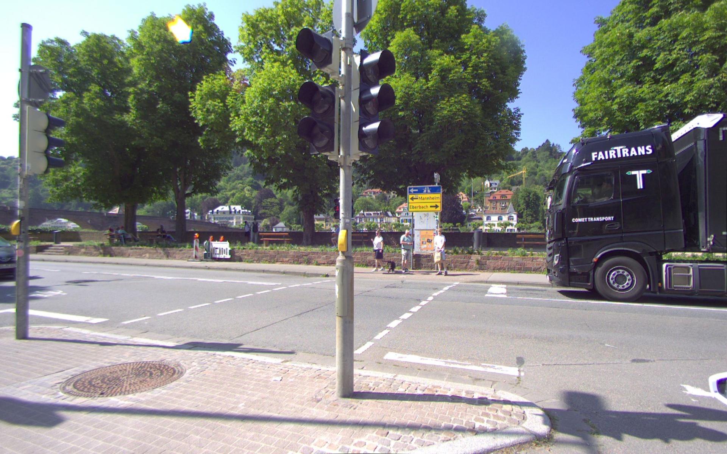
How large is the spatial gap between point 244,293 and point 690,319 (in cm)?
886

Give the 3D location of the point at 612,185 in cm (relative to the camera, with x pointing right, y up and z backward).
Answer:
(594, 104, -901)

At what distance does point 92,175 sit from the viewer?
27529 mm

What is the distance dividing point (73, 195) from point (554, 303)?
116 feet

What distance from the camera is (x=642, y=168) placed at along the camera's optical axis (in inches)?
340

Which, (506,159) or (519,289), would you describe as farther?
(506,159)

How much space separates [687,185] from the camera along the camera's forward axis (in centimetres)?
856

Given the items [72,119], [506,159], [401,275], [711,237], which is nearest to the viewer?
[711,237]

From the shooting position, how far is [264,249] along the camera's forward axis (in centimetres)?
1940

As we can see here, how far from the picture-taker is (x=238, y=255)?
1999 cm

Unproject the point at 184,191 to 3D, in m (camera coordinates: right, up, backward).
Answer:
(-14.43, 2.95, -29.58)

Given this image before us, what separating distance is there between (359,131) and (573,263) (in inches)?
316

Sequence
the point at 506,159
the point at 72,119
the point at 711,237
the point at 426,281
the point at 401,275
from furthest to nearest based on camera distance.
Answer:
the point at 72,119 > the point at 506,159 > the point at 401,275 > the point at 426,281 > the point at 711,237

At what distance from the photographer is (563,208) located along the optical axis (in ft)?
30.2

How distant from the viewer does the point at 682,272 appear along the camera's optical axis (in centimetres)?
840

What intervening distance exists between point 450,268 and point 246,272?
8.16 m

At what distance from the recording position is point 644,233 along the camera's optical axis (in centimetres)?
861

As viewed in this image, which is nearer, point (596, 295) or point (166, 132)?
point (596, 295)

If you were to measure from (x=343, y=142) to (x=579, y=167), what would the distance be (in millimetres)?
8016

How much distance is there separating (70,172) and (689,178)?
123ft

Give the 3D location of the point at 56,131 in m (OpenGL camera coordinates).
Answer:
(-19.77, 6.06, -23.84)

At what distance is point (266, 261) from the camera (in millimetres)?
18400
